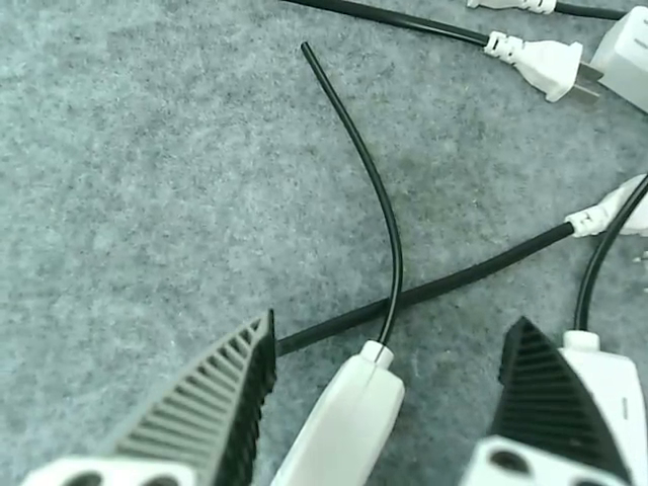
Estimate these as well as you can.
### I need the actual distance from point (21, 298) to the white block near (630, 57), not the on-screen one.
Close to 251 millimetres.

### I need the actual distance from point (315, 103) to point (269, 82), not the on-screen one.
Close to 20 millimetres.

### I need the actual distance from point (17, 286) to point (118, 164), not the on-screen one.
Close to 54 millimetres.

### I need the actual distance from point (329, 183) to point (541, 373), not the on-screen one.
Close to 104 millimetres.

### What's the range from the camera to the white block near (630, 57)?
I'd estimate 190 millimetres.

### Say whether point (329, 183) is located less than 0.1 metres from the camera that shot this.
no

